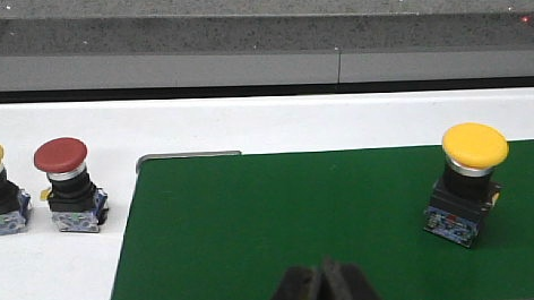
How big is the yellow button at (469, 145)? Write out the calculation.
Actual size ≈ 3.7 cm
Edge pixels: (442, 145), (507, 145)
Size in pixels = 507 - 442 = 65 px
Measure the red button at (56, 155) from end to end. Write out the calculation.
Actual size ≈ 3.7 cm
Edge pixels: (34, 155), (86, 155)
Size in pixels = 86 - 34 = 52 px
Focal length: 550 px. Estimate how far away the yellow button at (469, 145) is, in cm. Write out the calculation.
Depth = focal length · actual size / size in pixels = 550 · 3.7 / 65 = 31.3 cm
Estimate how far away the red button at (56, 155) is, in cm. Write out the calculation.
Depth = focal length · actual size / size in pixels = 550 · 3.7 / 52 = 39.1 cm
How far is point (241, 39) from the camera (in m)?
0.565
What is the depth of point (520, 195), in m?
0.402
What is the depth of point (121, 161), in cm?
52.8
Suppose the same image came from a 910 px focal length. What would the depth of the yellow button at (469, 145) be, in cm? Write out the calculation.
Depth = focal length · actual size / size in pixels = 910 · 3.7 / 65 = 51.8 cm
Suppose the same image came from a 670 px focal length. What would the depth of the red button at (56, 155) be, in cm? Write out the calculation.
Depth = focal length · actual size / size in pixels = 670 · 3.7 / 52 = 47.7 cm
